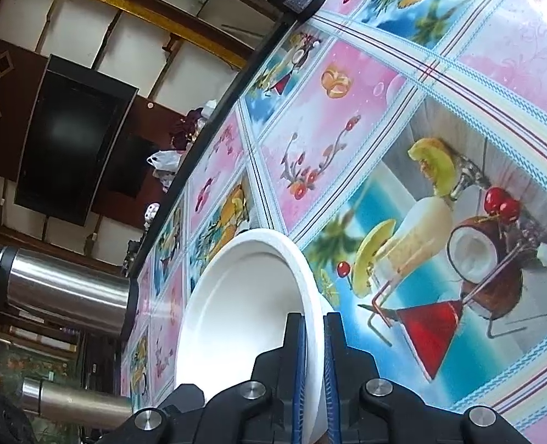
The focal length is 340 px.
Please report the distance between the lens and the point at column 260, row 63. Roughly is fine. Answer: Around 42 cm.
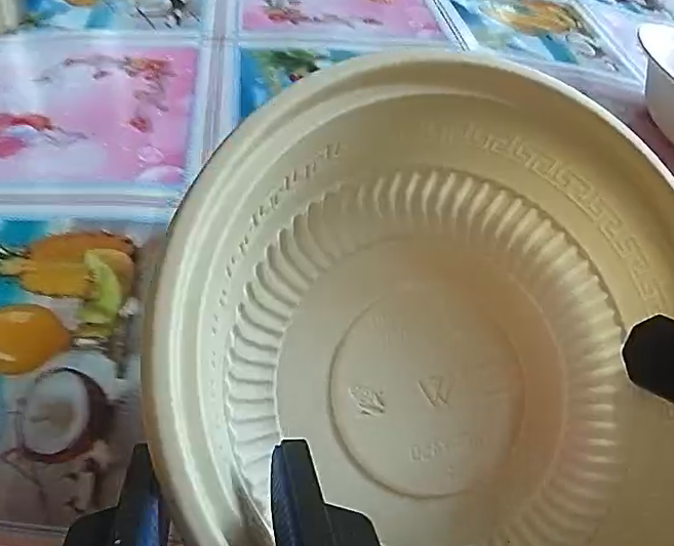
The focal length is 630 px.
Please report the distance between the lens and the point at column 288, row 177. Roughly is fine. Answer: Around 14 cm.
